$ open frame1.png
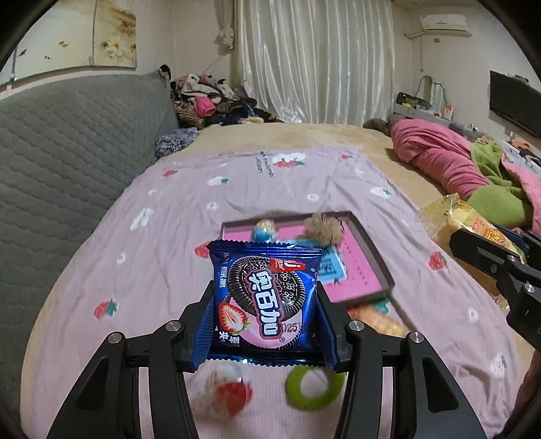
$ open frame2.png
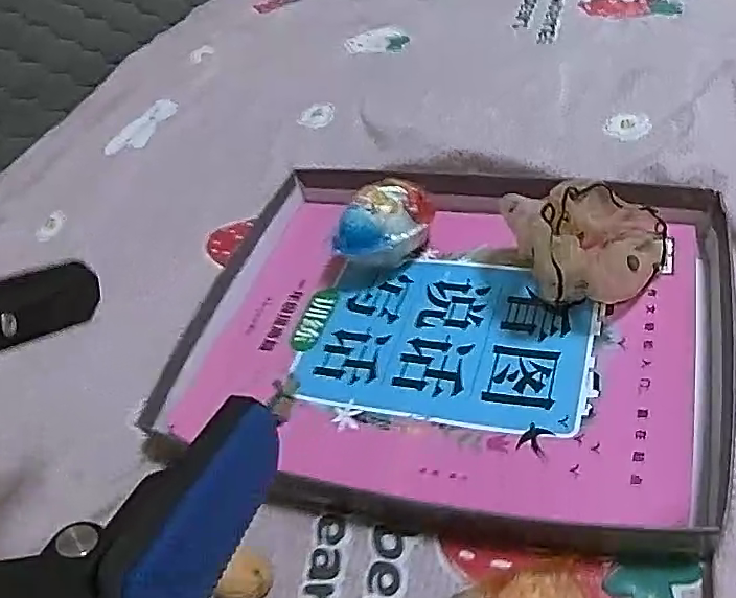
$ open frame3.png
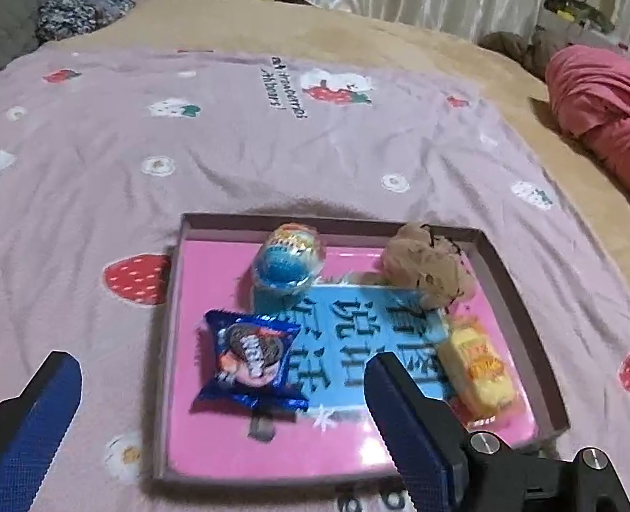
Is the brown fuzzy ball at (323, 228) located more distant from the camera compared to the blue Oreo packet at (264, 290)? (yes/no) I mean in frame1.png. yes
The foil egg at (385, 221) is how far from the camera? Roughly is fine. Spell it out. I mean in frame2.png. thirty-nine centimetres
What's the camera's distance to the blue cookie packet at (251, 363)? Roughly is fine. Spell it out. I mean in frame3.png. twenty-seven centimetres
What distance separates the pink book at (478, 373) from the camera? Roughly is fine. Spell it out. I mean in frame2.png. thirty-five centimetres
